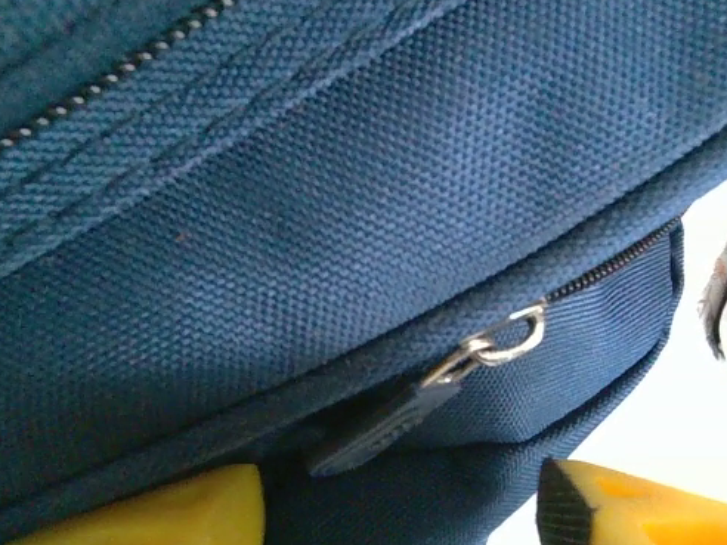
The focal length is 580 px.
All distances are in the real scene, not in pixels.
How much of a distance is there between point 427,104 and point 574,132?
1.7 centimetres

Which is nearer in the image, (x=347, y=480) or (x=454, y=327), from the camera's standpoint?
(x=454, y=327)

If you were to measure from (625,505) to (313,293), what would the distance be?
47 mm

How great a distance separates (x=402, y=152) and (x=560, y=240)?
23 millimetres

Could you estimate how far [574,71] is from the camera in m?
0.062

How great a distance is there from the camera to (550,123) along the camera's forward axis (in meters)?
0.064

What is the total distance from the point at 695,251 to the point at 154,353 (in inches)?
16.26

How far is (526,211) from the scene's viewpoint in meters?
0.067

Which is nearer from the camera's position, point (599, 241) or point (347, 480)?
point (599, 241)

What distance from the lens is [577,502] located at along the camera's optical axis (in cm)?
7.4

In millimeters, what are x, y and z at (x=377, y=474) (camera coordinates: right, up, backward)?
(2, -34, -97)

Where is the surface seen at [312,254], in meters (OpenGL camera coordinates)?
(-0.006, 0.002, -0.065)

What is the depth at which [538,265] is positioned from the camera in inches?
2.72

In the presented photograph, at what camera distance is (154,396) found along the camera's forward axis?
0.068m

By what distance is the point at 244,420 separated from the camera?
7.1 centimetres

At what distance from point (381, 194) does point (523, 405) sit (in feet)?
0.173

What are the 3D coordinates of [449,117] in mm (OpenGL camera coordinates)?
(9, 17, -61)

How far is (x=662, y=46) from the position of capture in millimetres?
63

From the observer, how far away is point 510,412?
97mm
